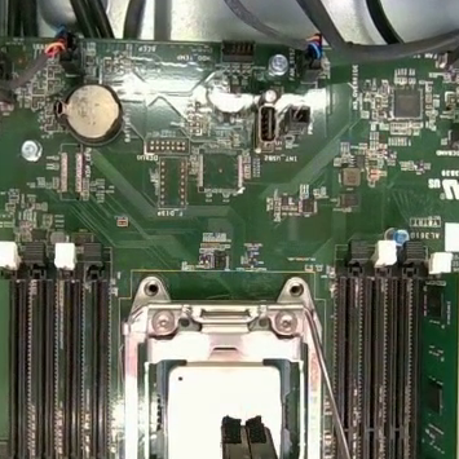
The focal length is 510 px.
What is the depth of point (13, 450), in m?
0.194
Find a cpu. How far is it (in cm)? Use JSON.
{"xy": [213, 396], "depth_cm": 19.3}
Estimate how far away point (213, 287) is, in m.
0.201
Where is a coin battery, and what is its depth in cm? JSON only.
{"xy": [91, 113], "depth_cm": 19.2}
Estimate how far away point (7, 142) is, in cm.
19.7
